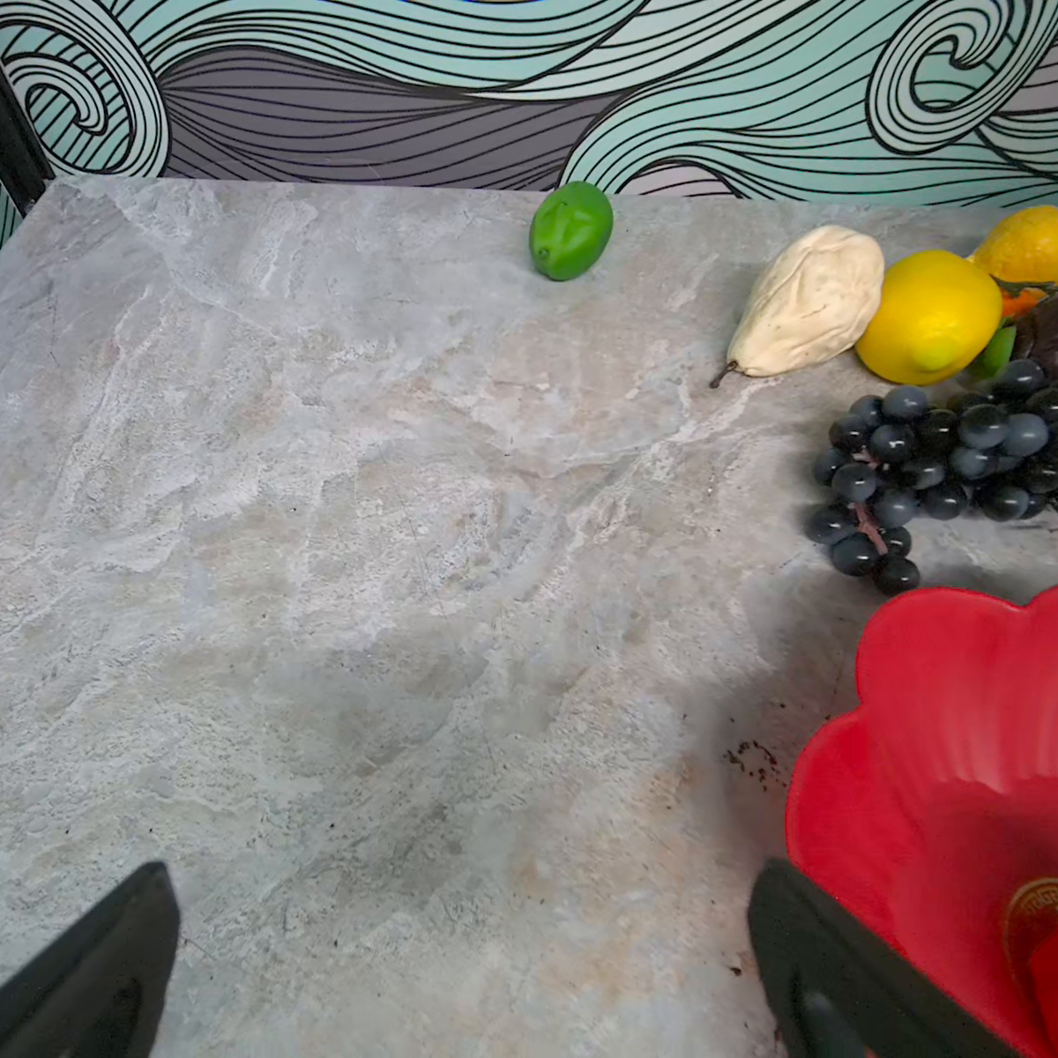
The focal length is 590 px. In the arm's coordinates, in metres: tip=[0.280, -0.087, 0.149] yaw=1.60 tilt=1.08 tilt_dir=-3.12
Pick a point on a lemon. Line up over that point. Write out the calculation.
Lemon: at (942, 306)
Spot straight below the gripper: (455, 933)
Offset right in the picture ≈ 0.279 m
Offset up in the picture ≈ 0.287 m
Picture right, in the arm's axes = (cos(yaw), sin(yaw)) = (cos(1.60), sin(1.60)) = (-0.029, 1.000)
Picture up, in the arm's axes = (-sin(yaw), cos(yaw)) = (-1.000, -0.029)
Move = offset right * picture right + offset up * picture up = 0.279 * (-0.029, 1.000) + 0.287 * (-1.000, -0.029) = (-0.295, 0.271) m
Target = tip + move = (0.280, -0.087) + (-0.295, 0.271) = (-0.015, 0.184) m
Distance to move = sqrt((-0.295)^2 + 0.271^2) = 0.401 m
Lined up already (within 0.02 m)? 0.401 >= 0.02, so no
